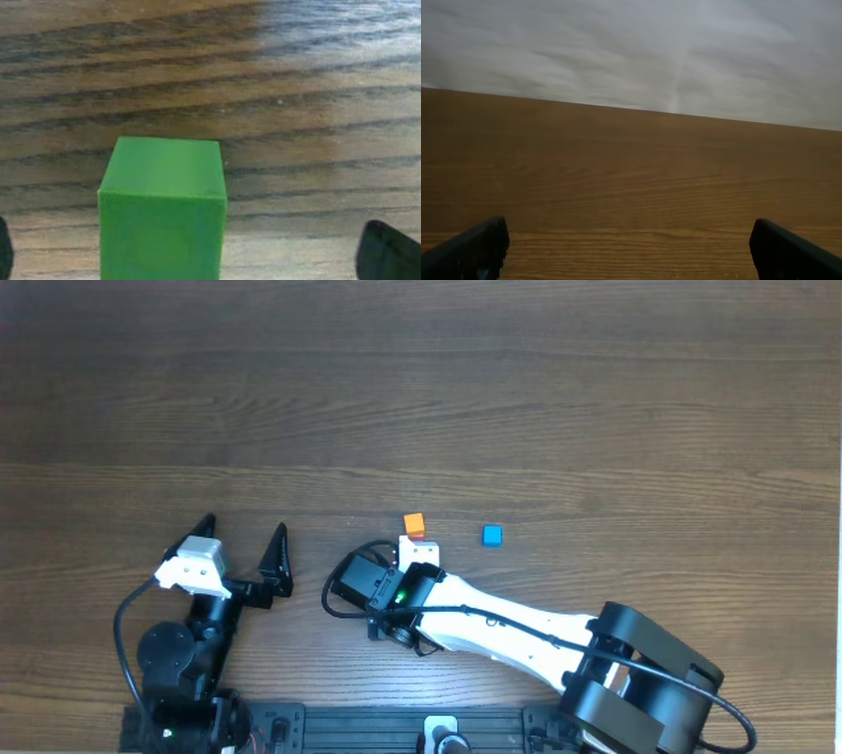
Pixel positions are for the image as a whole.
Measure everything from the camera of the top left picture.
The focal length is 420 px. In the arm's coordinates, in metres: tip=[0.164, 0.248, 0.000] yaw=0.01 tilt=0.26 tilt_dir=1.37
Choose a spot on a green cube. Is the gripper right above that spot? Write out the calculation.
Green cube: pixel (163, 214)
Going straight down, the gripper lands at: (186, 236)
Offset right in the image ≈ -0.004 m
Offset up in the image ≈ 0.013 m
Image right, in the arm's axes = (cos(yaw), sin(yaw)) = (cos(0.01), sin(0.01)) = (1.000, 0.010)
Image up, in the arm's axes = (-sin(yaw), cos(yaw)) = (-0.010, 1.000)
Move = offset right · image right + offset up · image up = -0.004 · (1.000, 0.010) + 0.013 · (-0.010, 1.000) = (-0.004, 0.013) m
Goal = tip + move = (0.164, 0.248) + (-0.004, 0.013) = (0.160, 0.261) m
Distance to move = √((-0.004)² + 0.013²) = 0.014 m
Lined up (within 0.02 m)? 0.014 < 0.02, so yes
